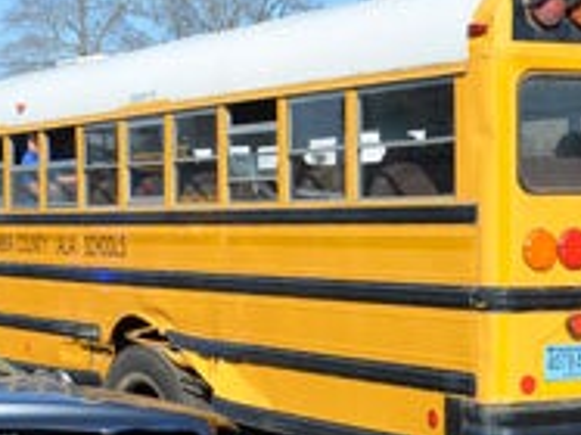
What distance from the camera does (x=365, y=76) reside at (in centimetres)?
797

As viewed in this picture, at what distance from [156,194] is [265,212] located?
129 centimetres

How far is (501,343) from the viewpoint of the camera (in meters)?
7.20

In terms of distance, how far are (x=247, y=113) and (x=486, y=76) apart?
200 centimetres

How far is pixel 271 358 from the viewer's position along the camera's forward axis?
874cm

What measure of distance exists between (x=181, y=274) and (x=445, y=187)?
248cm

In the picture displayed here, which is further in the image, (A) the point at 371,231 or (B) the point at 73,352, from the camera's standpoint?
(B) the point at 73,352

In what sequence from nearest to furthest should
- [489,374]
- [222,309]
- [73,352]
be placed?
[489,374], [222,309], [73,352]

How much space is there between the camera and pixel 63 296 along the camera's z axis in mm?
10842

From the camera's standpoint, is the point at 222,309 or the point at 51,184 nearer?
the point at 222,309

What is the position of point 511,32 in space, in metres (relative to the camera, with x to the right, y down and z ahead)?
(0.95, -0.80, 7.30)

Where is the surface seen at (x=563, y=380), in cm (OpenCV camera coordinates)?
(121, 73, 739)

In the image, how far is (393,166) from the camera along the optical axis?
7854 millimetres

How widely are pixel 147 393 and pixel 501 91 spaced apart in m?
3.68

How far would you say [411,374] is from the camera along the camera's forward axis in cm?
763

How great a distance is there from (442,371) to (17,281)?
4901mm

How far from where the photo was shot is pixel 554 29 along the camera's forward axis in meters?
7.42

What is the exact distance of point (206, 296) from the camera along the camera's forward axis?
9.31m

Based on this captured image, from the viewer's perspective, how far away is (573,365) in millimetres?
7414

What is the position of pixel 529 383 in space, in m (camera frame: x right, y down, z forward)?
(1.05, 0.73, 7.27)

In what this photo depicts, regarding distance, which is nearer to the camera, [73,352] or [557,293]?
[557,293]

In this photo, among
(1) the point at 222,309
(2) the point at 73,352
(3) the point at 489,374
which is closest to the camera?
(3) the point at 489,374

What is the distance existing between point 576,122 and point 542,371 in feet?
3.70
